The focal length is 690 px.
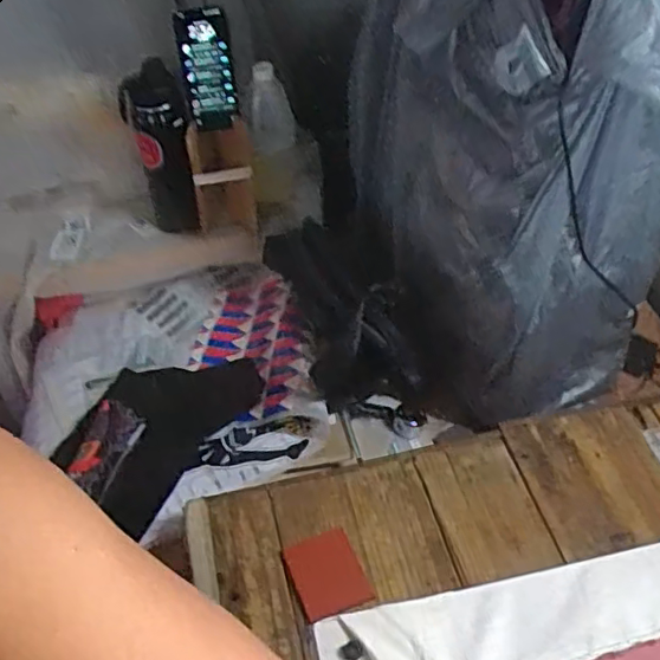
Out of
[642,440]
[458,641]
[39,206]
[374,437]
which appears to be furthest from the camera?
[39,206]

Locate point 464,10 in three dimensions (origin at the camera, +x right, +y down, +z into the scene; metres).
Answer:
(0.140, -0.334, 0.721)

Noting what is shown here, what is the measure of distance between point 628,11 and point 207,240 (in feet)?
2.50

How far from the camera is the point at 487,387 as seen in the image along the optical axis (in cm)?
97.5

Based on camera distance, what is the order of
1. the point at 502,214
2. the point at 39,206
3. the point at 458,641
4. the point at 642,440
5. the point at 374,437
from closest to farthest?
the point at 458,641 → the point at 502,214 → the point at 642,440 → the point at 374,437 → the point at 39,206

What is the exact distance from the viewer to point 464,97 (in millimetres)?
792

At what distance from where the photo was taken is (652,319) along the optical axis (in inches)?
48.32

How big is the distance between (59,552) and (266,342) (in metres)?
0.86

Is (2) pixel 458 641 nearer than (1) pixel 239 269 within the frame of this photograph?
Yes

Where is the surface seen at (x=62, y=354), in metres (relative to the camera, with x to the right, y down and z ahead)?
(-0.450, 0.041, 1.160)

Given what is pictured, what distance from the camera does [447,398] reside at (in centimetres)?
100.4

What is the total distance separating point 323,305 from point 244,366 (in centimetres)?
16.4

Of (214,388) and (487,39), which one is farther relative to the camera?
(214,388)

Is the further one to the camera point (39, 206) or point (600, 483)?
point (39, 206)

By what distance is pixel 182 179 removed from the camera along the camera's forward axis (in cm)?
110.3

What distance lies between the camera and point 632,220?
802 millimetres

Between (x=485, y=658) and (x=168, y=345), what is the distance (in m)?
0.76

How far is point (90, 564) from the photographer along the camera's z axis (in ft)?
0.82

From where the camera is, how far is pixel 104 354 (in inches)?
45.01

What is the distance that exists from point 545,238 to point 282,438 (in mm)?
460

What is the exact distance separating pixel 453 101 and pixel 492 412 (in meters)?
0.44

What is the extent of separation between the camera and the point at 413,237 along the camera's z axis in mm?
998

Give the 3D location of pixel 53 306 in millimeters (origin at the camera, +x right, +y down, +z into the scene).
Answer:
(-470, -39, 1177)
